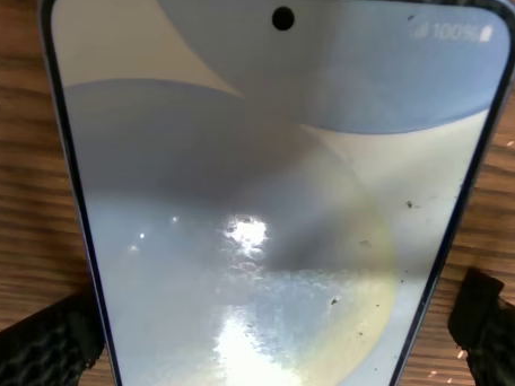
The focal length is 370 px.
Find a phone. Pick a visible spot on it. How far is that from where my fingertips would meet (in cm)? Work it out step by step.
Where the fingertips would meet: at (260, 313), depth ≈ 9.5 cm
Phone: at (279, 105), depth ≈ 6.3 cm
Ahead = object depth - fingertip depth = 6.3 - 9.5 = -3.2 cm
Right of the fingertips ≈ 0.4 cm
Down from the fingertips ≈ -4.7 cm
Total distance = sqrt(ahead^2 + right^2 + down^2) = sqrt((-3.2)^2 + 0.4^2 + (-4.7)^2) = 5.7 cm
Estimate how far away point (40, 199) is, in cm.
8.0
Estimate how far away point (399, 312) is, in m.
0.090
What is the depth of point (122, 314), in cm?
9.0
